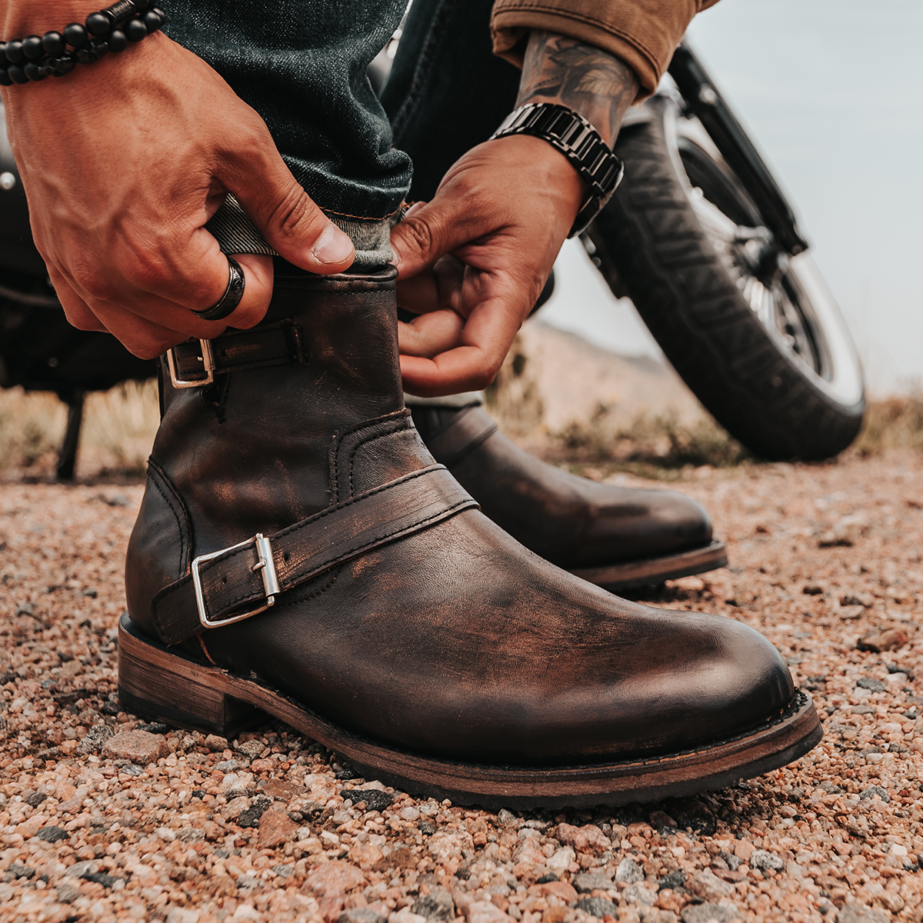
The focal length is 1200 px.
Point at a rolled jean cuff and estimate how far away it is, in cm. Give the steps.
Pixel: (354, 227)
Opposite edges: (204, 227), (389, 240)
Apparent size = √((389 − 204)² + (240 − 227)²) = 185 px
True size ≈ 7.4 cm
Depth = focal length × true size / apparent size = 1200 × 7.4 / 185 = 48.0 cm
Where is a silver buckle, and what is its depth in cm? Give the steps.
Pixel: (258, 566)
Opposite edges: (198, 614), (271, 554)
Apparent size = √((271 − 198)² + (614 − 554)²) = 94 px
True size ≈ 4.0 cm
Depth = focal length × true size / apparent size = 1200 × 4.0 / 94 = 51.1 cm
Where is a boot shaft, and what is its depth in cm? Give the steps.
Pixel: (275, 425)
Opposite edges: (125, 581), (394, 271)
Apparent size = √((394 − 125)² + (581 − 271)²) = 410 px
True size ≈ 17.6 cm
Depth = focal length × true size / apparent size = 1200 × 17.6 / 410 = 51.5 cm
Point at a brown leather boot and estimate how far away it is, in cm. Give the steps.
Pixel: (407, 592)
Opposite edges: (158, 443), (728, 781)
Apparent size = √((728 − 158)² + (781 − 443)²) = 663 px
True size ≈ 27.9 cm
Depth = focal length × true size / apparent size = 1200 × 27.9 / 663 = 50.5 cm
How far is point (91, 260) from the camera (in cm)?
43.2
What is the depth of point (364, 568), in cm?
50.3
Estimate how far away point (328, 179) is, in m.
0.491
